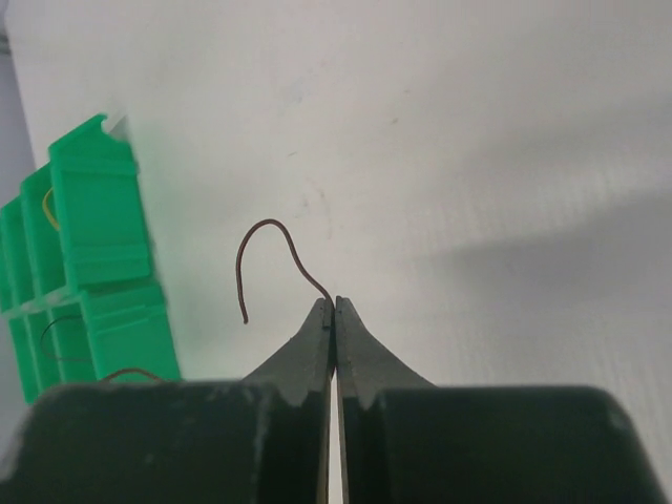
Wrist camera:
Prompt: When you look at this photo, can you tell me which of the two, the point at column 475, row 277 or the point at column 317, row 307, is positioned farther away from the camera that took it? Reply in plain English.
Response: It's the point at column 475, row 277.

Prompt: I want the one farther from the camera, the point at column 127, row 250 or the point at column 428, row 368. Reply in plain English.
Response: The point at column 127, row 250 is farther.

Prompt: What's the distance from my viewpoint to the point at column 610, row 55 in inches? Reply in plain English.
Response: I'd estimate 6.3 in.

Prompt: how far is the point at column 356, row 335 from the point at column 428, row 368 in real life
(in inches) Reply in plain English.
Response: I get 5.7 in.

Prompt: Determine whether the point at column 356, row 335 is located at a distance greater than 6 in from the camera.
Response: No

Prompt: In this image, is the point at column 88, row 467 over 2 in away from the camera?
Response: No

